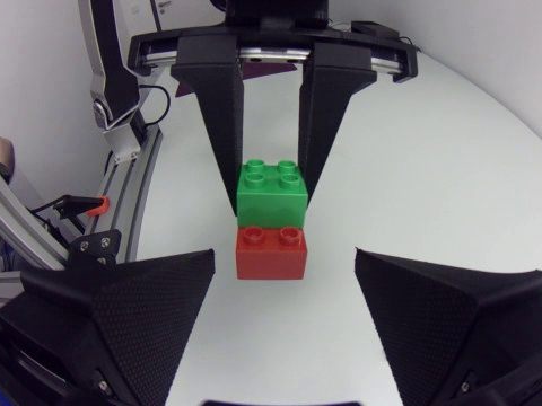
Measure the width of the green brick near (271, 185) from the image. 0.030 m
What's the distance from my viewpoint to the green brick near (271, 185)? 0.118 m
